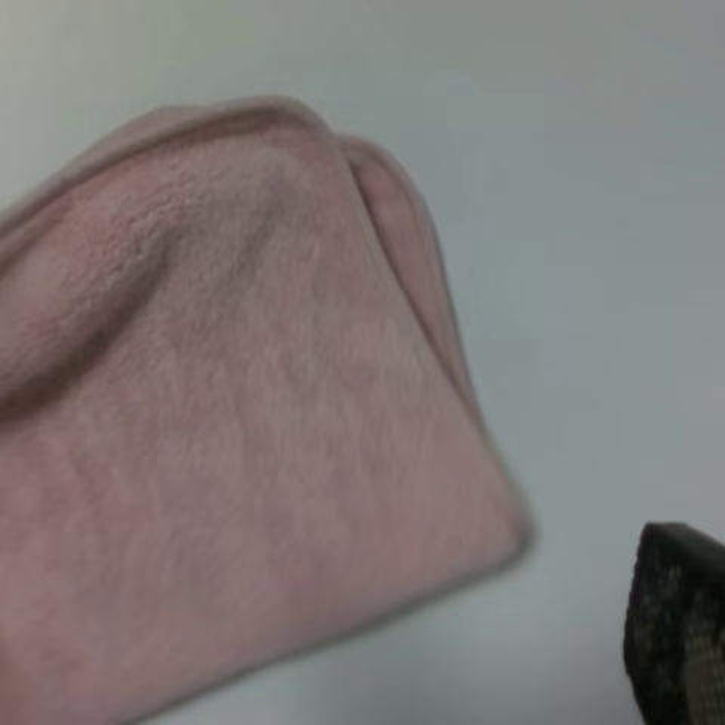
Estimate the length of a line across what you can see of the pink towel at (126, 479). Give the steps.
Actual span ≈ 16.6 cm
Opposite edges: (13, 207), (211, 683)
Apparent span = √((211 − 13)² + (683 − 207)²) = 516 px
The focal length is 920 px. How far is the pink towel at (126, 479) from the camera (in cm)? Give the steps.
Distance from the camera = focal length × actual span ÷ apparent span = 920 × 16.6 ÷ 516 = 29.6 cm
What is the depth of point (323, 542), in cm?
30.2
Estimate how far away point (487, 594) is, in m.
0.34
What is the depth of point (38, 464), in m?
0.30
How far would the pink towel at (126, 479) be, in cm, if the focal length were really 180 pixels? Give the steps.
Distance from the camera = focal length × actual span ÷ apparent span = 180 × 16.6 ÷ 516 = 5.8 cm
